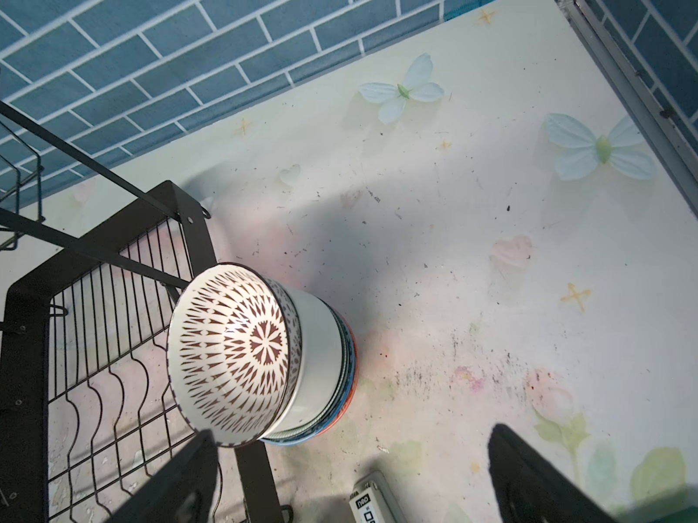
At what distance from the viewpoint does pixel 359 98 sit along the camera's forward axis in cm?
43.3

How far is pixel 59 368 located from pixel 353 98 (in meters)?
0.568

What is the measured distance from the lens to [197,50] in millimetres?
440

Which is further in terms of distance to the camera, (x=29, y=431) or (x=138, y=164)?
(x=138, y=164)

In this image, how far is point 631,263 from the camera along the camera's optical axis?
27.5cm

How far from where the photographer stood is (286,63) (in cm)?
47.9

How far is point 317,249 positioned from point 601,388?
306 millimetres

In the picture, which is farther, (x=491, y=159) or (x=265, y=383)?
(x=491, y=159)

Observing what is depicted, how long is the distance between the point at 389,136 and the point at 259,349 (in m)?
0.301

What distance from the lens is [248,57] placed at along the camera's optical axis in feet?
1.513

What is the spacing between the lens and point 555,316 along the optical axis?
27.7 cm

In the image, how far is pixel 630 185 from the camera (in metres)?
0.297

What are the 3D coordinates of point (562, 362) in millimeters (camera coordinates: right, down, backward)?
(193, 86, -264)

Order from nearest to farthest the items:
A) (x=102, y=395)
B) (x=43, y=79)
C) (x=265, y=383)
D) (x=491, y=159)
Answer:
(x=265, y=383), (x=491, y=159), (x=102, y=395), (x=43, y=79)

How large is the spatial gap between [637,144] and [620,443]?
273 mm

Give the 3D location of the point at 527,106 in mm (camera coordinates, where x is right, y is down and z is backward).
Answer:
(211, -171, -357)

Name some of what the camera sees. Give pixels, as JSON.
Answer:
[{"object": "black wire dish rack", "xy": [22, 362]}]

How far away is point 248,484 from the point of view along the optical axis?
24.2 cm
